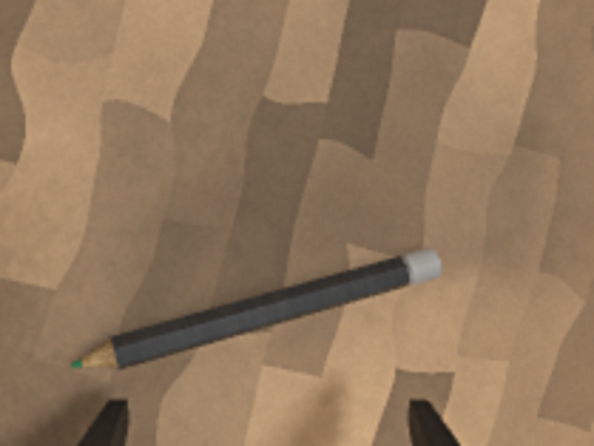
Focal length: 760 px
the pencil at (262, 311) depth value:
0.195 m
the surface at (407, 177) depth value:
0.215 m
the surface at (143, 276) depth value:
0.193 m
the surface at (467, 200) depth value:
0.221 m
the surface at (237, 384) depth value:
0.203 m
